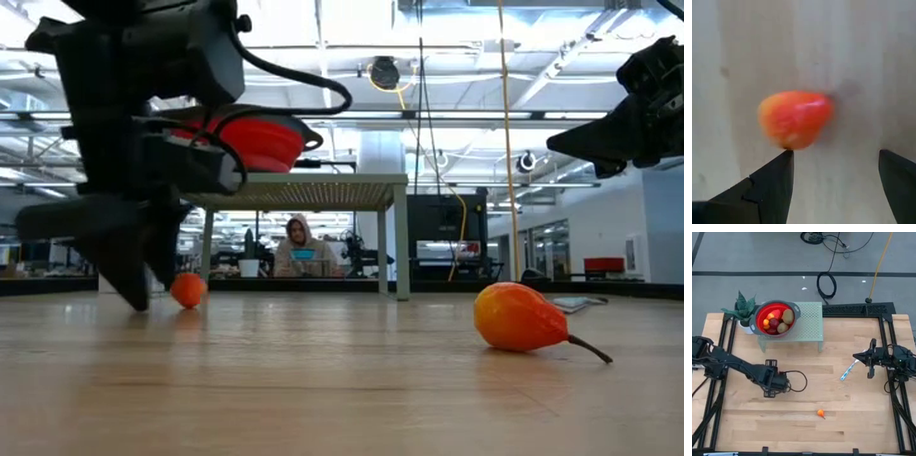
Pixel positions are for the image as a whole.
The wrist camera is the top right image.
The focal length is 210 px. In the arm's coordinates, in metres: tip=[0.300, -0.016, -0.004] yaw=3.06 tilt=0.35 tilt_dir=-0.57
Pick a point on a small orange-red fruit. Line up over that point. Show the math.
Small orange-red fruit: at (795, 119)
Where the gripper would land: (839, 150)
Offset right in the picture ≈ -0.017 m
Offset up in the picture ≈ 0.021 m
Picture right, in the arm's axes = (cos(yaw), sin(yaw)) = (cos(3.06), sin(3.06)) = (-0.997, 0.082)
Picture up, in the arm's axes = (-sin(yaw), cos(yaw)) = (-0.082, -0.997)
Move = offset right × picture right + offset up × picture up = -0.017 × (-0.997, 0.082) + 0.021 × (-0.082, -0.997) = (0.015, -0.022) m
Goal = tip + move = (0.300, -0.016) + (0.015, -0.022) = (0.315, -0.038) m
Distance to move = √(0.015² + (-0.022)²) = 0.027 m
Lined up to begin with (within 0.02 m)? 0.027 ≥ 0.02, so no
